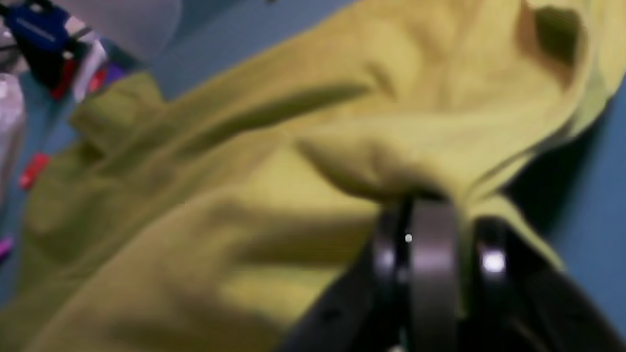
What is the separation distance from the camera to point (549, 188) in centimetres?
23.7

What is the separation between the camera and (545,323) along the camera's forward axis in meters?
0.073

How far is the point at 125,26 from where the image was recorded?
25.38 inches

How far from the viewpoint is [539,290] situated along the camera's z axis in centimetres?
8.1

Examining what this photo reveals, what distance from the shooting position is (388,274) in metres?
0.090

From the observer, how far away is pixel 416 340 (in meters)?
0.089

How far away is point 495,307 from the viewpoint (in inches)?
3.33

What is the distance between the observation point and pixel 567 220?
224 mm

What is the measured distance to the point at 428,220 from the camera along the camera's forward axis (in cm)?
9.5
